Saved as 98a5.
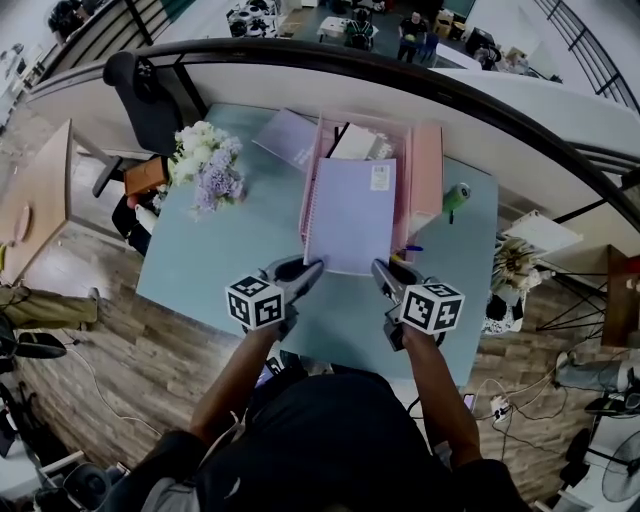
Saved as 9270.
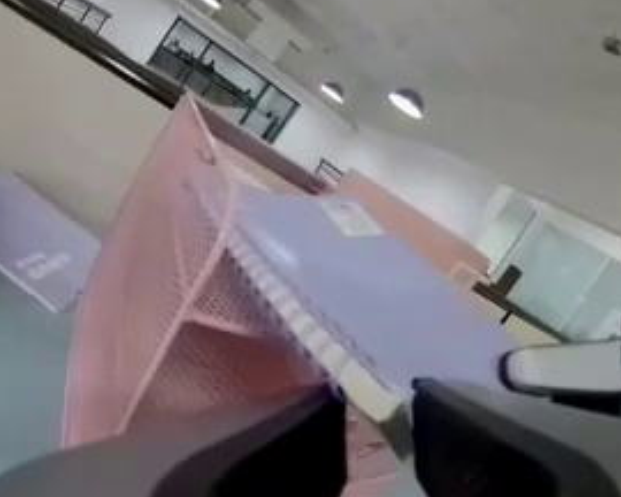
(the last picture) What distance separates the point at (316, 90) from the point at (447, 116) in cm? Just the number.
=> 278
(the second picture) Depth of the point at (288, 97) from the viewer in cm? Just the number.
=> 663
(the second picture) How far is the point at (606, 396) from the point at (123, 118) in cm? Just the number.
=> 66
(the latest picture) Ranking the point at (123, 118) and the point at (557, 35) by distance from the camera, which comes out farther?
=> point at (557, 35)
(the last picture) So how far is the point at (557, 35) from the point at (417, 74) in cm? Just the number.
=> 277
